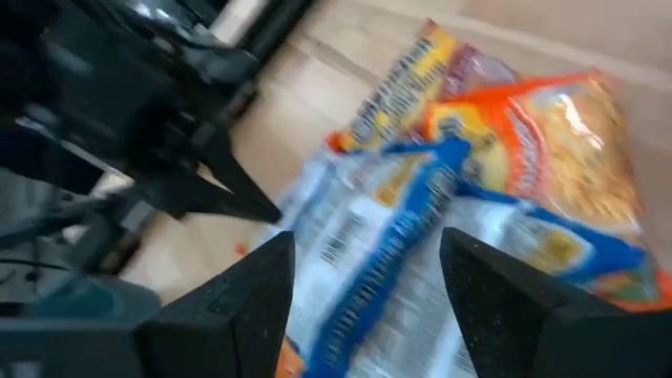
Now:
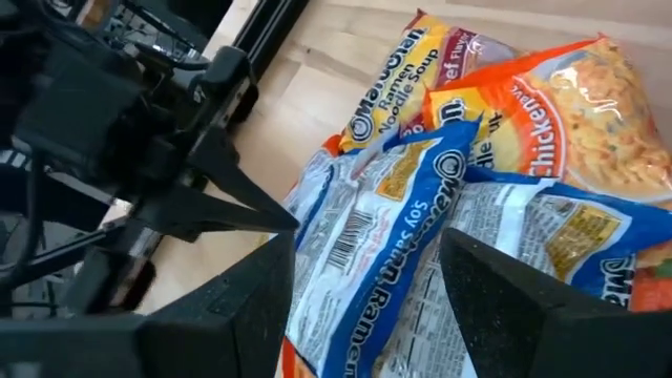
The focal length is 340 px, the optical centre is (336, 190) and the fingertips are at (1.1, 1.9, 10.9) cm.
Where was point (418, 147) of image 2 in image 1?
[413, 159]
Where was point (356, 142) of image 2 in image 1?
[356, 142]
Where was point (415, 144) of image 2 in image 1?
[410, 155]
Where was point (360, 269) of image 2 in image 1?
[348, 265]
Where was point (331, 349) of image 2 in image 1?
[314, 334]
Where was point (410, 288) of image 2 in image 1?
[394, 288]
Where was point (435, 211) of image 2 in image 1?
[421, 220]
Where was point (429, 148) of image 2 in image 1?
[423, 161]
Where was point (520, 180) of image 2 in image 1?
[502, 199]
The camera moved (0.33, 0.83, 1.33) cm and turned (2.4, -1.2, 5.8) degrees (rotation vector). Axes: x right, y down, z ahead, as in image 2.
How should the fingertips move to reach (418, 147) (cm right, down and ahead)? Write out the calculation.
In image 1: (413, 159)
Lens distortion: small
With the camera's turn undone = (413, 159) rotated by (-2.4, 1.2, -5.8) degrees = (417, 165)
Disparity in y = 165 - 147 = 18 px
Pixels from centre = 165 - 190 = -25 px
Depth = (focal length * move down - pixels from centre * move ahead) / disparity = (340 * 0.83 - (-25) * 1.33) / 18 = (282.2 - (-33.25)) / 18 = 315.45 / 18 = 17.5 cm
Right of the camera = (x - centre x) * depth / focal length = (418 - 336) * 17.5 / 340 = 4.2 cm
Down from the camera = (y - centre y) * depth / focal length = (147 - 190) * 17.5 / 340 = -2.2 cm
Offset = (right, down, depth) - fingertips = (4.2, -2.2, 17.5) - (1.1, 1.9, 10.9) = (3.1, -4.1, 6.6) cm
Between the fingers? no
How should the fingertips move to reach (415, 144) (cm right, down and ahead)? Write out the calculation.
In image 1: (410, 155)
Lens distortion: small
With the camera's turn undone = (410, 155) rotated by (-2.4, 1.2, -5.8) degrees = (414, 162)
Disparity in y = 162 - 144 = 18 px
Pixels from centre = 162 - 190 = -28 px
Depth = (focal length * move down - pixels from centre * move ahead) / disparity = (340 * 0.83 - (-28) * 1.33) / 18 = (282.2 - (-37.24)) / 18 = 319.44 / 18 = 17.7 cm
Right of the camera = (x - centre x) * depth / focal length = (415 - 336) * 17.7 / 340 = 4.1 cm
Down from the camera = (y - centre y) * depth / focal length = (144 - 190) * 17.7 / 340 = -2.4 cm
Offset = (right, down, depth) - fingertips = (4.1, -2.4, 17.7) - (1.1, 1.9, 10.9) = (3.0, -4.3, 6.8) cm
Between the fingers? no
